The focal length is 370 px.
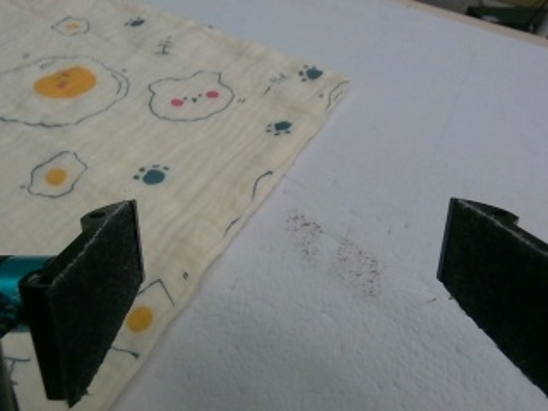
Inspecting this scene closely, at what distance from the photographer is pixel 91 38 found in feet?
0.884

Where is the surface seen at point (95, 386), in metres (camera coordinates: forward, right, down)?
(0.125, -0.062, 0.063)

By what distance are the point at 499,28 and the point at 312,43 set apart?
0.185 m

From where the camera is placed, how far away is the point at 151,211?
175mm

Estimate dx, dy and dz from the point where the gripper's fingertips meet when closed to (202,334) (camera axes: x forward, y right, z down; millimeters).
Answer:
(28, -29, 43)

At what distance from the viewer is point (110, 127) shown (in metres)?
0.209

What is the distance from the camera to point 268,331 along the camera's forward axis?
0.475ft

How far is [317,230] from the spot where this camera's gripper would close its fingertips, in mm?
69

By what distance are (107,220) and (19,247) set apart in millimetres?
103

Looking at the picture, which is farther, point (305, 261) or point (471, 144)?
point (471, 144)

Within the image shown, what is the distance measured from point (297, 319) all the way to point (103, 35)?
10.09 inches

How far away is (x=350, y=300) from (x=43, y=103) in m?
0.208

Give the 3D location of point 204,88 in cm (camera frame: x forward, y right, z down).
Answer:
(24.2, -4.6, -7.7)

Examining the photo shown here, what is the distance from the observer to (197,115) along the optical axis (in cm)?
22.4

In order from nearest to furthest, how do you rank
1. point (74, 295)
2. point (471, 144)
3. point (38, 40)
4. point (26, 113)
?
point (74, 295)
point (26, 113)
point (471, 144)
point (38, 40)

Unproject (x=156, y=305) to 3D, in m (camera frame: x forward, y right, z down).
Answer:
(0.146, -0.047, 0.040)

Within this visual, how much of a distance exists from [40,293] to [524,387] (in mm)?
165

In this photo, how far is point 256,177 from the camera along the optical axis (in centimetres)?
19.6

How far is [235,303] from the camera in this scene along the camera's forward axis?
15.0 centimetres

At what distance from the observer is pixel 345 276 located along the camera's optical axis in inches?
6.46

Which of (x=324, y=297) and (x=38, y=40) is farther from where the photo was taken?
(x=38, y=40)

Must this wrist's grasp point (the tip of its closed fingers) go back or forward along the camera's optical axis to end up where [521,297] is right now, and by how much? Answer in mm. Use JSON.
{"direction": "back", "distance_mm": 37}

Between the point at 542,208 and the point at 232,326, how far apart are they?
0.175 m

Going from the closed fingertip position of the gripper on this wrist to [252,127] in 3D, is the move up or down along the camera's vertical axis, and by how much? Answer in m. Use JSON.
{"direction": "up", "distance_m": 0.053}

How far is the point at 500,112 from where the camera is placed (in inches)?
10.15

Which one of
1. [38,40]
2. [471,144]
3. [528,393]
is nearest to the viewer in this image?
[528,393]
